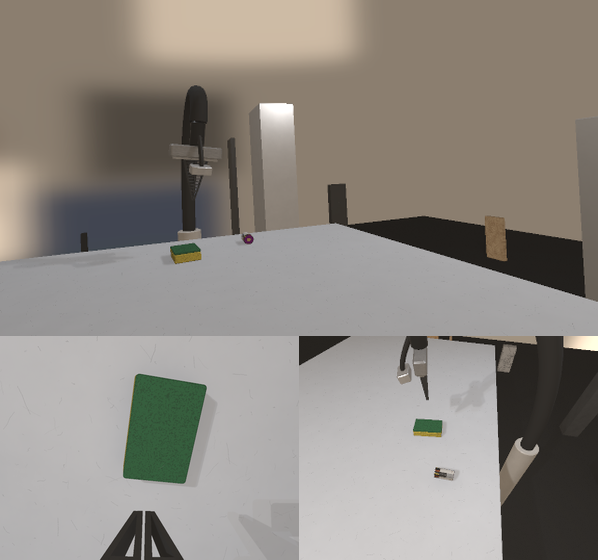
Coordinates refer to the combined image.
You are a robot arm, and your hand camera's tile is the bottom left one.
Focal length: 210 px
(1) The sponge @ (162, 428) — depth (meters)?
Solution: 0.218
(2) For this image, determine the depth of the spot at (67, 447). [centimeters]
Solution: 24.4
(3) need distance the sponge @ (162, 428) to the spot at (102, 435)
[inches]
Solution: 2.8
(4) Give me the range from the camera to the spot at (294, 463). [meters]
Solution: 0.283
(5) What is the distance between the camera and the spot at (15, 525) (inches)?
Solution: 10.6
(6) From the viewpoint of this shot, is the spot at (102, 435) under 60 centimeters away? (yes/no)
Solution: Yes
